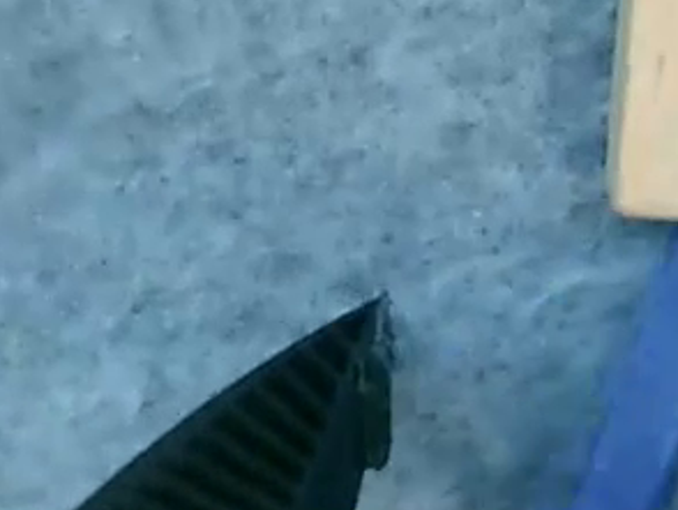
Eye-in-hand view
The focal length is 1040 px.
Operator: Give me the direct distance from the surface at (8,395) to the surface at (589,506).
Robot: I'd say 7.2 cm.
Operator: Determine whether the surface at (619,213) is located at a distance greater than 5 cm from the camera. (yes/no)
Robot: yes
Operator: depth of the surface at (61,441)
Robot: Approximately 13.6 cm.
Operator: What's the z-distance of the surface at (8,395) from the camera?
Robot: Estimated at 13.3 cm.
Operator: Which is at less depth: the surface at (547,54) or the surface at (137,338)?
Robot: The nearer one is the surface at (547,54).
